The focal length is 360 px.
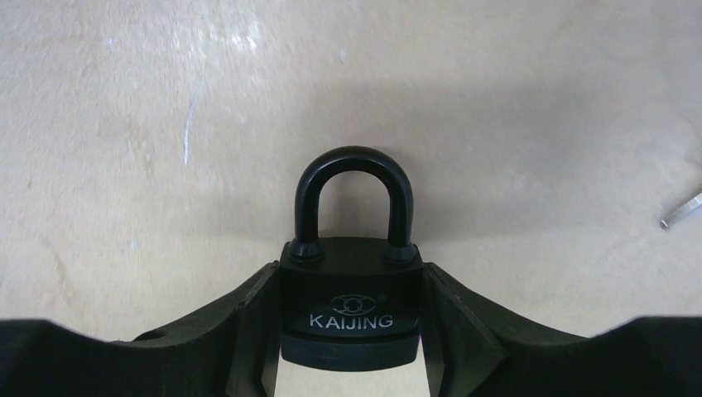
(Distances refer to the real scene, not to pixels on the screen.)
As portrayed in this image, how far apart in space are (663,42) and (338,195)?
13.0 cm

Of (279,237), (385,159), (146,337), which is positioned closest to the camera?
(146,337)

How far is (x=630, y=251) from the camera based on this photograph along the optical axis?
16.4 cm

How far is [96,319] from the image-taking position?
7.46 inches

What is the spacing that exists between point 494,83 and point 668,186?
9.0 cm

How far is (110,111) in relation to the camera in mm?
138

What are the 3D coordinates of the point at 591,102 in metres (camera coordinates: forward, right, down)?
(0.134, 0.088, -0.038)

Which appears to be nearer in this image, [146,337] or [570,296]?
[146,337]

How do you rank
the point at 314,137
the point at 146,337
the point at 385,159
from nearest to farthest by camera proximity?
1. the point at 146,337
2. the point at 385,159
3. the point at 314,137

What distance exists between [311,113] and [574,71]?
9.8 cm

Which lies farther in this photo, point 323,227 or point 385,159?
point 323,227

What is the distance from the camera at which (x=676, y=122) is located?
5.38 inches

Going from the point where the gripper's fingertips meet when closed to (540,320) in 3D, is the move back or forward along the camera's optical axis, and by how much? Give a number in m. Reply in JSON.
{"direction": "forward", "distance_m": 0.036}

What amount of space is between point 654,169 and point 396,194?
110mm

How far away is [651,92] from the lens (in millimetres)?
132

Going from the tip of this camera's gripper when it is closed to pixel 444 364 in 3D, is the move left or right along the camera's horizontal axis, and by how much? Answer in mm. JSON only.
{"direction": "right", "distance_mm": 27}

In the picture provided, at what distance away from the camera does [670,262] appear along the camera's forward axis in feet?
0.546

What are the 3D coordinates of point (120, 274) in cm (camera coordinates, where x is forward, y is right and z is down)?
(17.5, -11.7, 3.5)

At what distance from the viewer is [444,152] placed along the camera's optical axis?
0.472 feet

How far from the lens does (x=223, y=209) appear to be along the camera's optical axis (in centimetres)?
15.7

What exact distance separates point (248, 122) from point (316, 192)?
42 mm

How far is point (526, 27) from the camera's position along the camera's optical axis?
0.403ft

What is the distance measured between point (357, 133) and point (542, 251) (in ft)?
0.333

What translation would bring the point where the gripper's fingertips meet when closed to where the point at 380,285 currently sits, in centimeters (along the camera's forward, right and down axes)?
(-2.0, 1.0, 0.3)

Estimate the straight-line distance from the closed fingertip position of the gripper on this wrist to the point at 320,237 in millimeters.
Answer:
18

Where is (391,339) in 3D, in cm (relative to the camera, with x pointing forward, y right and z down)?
(13.6, 1.3, 5.2)

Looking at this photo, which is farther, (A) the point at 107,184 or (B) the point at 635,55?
(A) the point at 107,184
